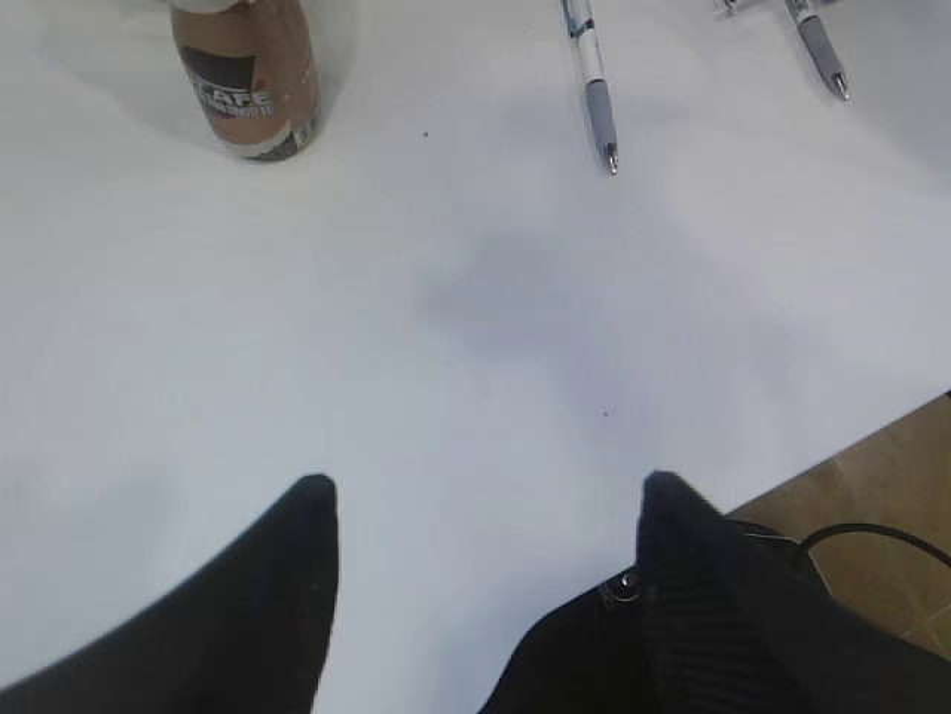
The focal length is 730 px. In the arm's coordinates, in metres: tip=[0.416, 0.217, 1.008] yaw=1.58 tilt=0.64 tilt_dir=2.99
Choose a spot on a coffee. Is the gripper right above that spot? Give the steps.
Coffee: at (245, 76)
Going straight down, the gripper lands at: (423, 528)
Offset right in the picture ≈ -0.084 m
Offset up in the picture ≈ 0.186 m
Picture right, in the arm's axes = (cos(yaw), sin(yaw)) = (cos(1.58), sin(1.58)) = (-0.009, 1.000)
Picture up, in the arm's axes = (-sin(yaw), cos(yaw)) = (-1.000, -0.009)
Move = offset right × picture right + offset up × picture up = -0.084 × (-0.009, 1.000) + 0.186 × (-1.000, -0.009) = (-0.185, -0.086) m
Goal = tip + move = (0.416, 0.217) + (-0.185, -0.086) = (0.231, 0.131) m
Distance to move = √((-0.185)² + (-0.086)²) = 0.204 m
Lined up (within 0.02 m)? 0.204 ≥ 0.02, so no
